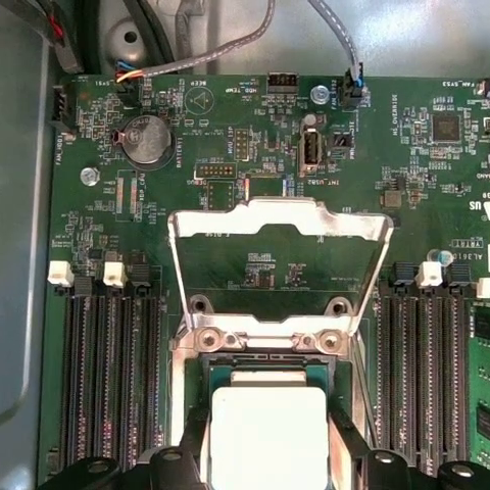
The real-world width of the chip at [444, 123] is close to 11 millimeters.
Looking through the camera, the chip at [444, 123] is about 165 millimeters away.
